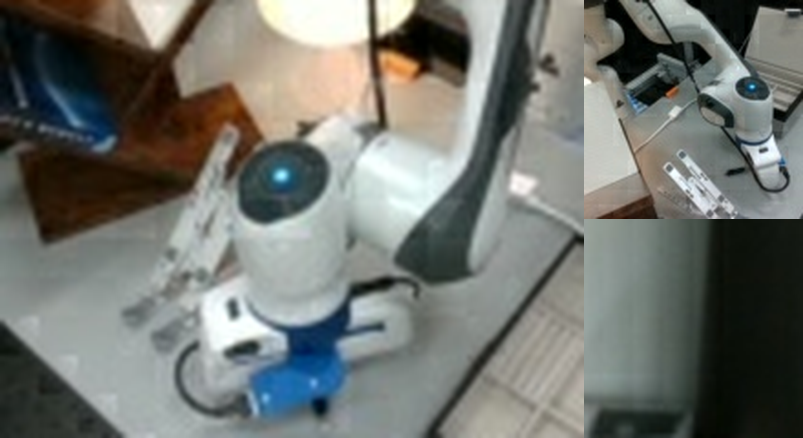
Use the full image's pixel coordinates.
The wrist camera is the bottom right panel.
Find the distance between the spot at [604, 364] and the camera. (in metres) 0.060
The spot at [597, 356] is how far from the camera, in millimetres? 60
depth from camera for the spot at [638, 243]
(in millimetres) 57
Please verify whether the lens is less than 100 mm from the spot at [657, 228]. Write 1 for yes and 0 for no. 1
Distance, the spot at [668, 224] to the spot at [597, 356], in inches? 0.6
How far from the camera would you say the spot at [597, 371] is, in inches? 2.4
